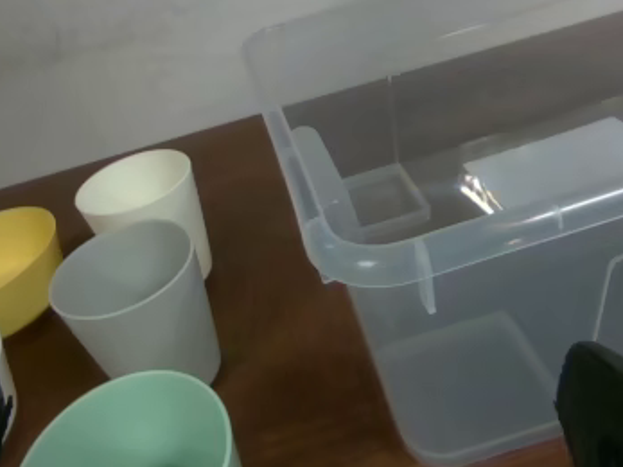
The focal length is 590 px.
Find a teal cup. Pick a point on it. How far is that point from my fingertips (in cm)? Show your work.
Where the fingertips would meet: at (282, 376), depth ≈ 9.5 cm
Teal cup: at (139, 439), depth ≈ 23.3 cm
Forward = object depth - fingertip depth = 23.3 - 9.5 = 13.8 cm
Right of the fingertips ≈ -5.9 cm
Down from the fingertips ≈ 7.4 cm
Distance = √(forward² + right² + down²) = √(13.8² + (-5.9)² + 7.4²) = 16.7 cm
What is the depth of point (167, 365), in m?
0.296
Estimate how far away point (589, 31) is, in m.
0.428
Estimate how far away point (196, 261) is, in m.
0.294
